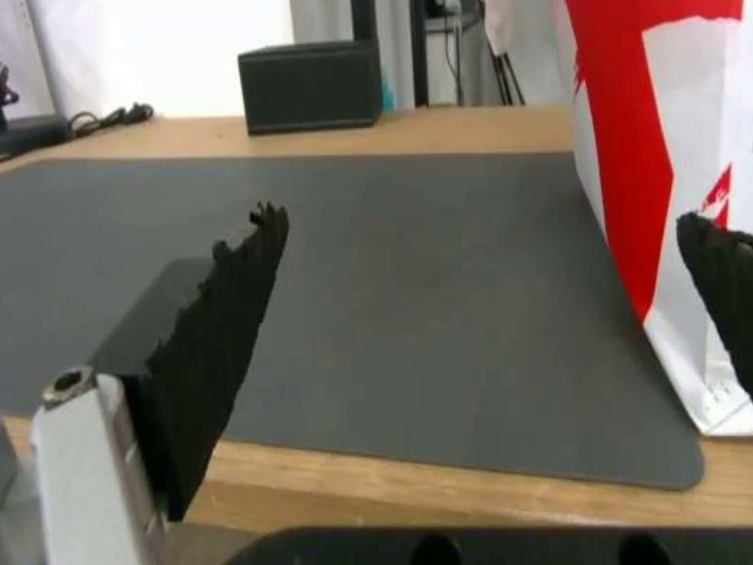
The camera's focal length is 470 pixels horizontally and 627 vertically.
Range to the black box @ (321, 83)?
718 millimeters
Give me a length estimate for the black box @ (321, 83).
213 millimeters
